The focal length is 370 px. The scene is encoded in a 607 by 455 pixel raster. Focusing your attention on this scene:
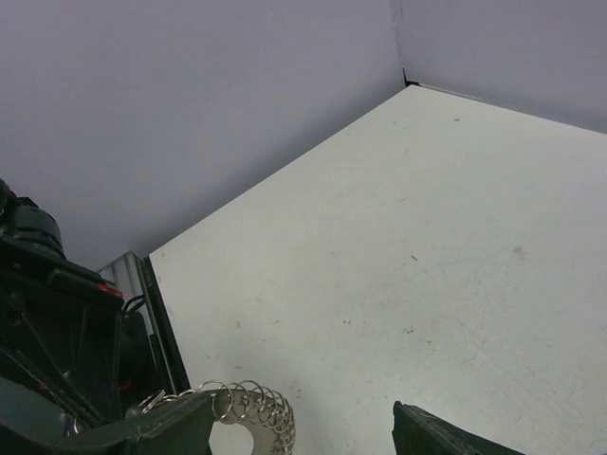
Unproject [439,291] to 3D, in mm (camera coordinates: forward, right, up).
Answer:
(441, 163, -77)

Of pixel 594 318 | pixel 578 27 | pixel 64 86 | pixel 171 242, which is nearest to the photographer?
pixel 594 318

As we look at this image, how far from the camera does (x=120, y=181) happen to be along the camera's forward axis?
2.351ft

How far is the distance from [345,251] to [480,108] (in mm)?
362

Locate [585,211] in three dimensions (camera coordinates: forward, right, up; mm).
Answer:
(441, 339, 17)

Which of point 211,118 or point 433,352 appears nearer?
point 433,352

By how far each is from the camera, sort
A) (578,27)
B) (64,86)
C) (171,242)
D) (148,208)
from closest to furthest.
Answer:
(578,27) < (64,86) < (171,242) < (148,208)

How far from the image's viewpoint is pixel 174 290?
61.5 centimetres

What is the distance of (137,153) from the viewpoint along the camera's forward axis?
0.704 metres

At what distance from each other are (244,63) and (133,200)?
34.8 centimetres

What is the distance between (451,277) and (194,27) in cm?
58.2

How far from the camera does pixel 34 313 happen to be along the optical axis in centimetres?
20.9

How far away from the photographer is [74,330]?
22.1 cm

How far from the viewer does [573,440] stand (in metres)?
0.306

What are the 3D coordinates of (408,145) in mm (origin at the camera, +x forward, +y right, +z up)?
(649, 186, 141)

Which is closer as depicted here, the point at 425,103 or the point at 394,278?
the point at 394,278

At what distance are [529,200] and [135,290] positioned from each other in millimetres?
625

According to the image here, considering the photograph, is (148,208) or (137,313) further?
(148,208)

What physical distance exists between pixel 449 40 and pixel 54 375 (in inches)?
31.77

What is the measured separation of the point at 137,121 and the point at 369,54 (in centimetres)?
51.3

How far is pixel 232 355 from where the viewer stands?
0.485 m

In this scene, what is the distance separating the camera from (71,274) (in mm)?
233

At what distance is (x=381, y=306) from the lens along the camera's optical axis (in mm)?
455
